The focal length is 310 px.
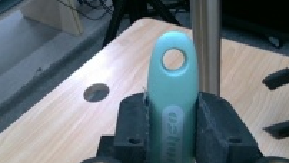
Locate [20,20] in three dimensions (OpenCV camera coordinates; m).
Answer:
(-0.847, -0.414, 2.138)

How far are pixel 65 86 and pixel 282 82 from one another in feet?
1.274

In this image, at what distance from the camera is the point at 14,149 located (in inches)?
20.03

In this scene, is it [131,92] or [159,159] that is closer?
[159,159]

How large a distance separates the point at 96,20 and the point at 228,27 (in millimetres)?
810

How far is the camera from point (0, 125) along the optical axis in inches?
56.59

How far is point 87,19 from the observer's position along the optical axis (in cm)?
201.4

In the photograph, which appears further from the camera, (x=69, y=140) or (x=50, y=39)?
(x=50, y=39)

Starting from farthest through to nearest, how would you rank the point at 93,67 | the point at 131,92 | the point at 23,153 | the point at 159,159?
the point at 93,67
the point at 131,92
the point at 23,153
the point at 159,159

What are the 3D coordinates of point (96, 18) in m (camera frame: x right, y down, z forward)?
(-0.308, -0.405, 2.016)

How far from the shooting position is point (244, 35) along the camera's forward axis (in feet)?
5.506

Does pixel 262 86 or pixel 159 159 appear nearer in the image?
pixel 159 159

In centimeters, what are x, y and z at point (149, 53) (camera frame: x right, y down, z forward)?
(1.0, -5.6, 64.0)

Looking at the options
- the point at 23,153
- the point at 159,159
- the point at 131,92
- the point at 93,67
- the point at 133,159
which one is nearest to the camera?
the point at 133,159

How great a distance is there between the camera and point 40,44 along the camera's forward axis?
1.882 metres

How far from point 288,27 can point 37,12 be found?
147.4 cm

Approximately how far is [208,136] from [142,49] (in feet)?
1.877

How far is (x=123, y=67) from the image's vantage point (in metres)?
0.620

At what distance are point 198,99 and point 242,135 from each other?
3.1 cm

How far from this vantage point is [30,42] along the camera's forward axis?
1916 mm

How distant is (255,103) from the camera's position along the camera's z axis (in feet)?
1.643

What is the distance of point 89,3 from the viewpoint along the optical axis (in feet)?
6.879

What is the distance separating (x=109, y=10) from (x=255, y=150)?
2031 mm
